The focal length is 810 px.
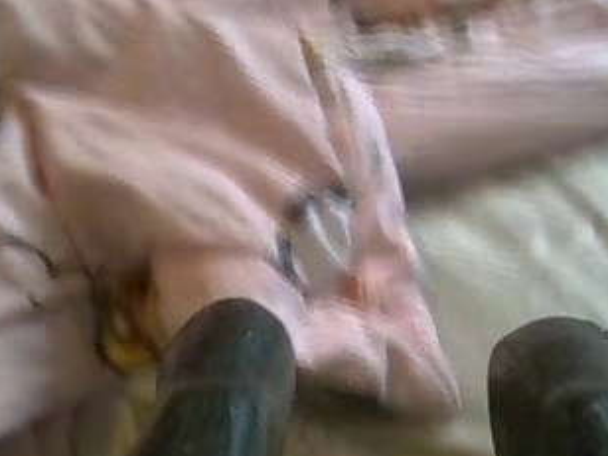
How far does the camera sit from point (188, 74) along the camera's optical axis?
397 mm

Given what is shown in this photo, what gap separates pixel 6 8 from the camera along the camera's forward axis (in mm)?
392

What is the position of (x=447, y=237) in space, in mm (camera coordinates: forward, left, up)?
(446, -79, -6)

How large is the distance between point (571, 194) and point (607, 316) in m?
0.101

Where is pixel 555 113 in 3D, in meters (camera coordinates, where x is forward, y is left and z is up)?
(0.508, -0.157, 0.071)

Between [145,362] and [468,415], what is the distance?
0.151 metres

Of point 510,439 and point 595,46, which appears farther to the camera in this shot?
point 595,46

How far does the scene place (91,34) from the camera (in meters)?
0.399

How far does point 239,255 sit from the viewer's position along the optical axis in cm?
33.6

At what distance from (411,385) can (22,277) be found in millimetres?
171

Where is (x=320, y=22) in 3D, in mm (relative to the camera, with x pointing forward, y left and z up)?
(594, -11, 146)

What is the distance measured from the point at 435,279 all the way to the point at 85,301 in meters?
0.177

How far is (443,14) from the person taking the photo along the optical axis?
60.6 cm

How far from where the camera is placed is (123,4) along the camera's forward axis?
41.0 cm

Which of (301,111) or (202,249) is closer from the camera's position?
(202,249)

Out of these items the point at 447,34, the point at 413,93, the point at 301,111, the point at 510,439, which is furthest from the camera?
the point at 447,34

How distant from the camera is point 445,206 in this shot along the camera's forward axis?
467 millimetres

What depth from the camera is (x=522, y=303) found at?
0.413m

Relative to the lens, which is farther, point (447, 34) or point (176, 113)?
point (447, 34)

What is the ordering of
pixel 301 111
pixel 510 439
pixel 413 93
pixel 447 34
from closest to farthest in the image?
pixel 510 439 < pixel 301 111 < pixel 413 93 < pixel 447 34

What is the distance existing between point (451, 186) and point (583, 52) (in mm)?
154

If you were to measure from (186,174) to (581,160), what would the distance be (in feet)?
0.908

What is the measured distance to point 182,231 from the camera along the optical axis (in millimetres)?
337
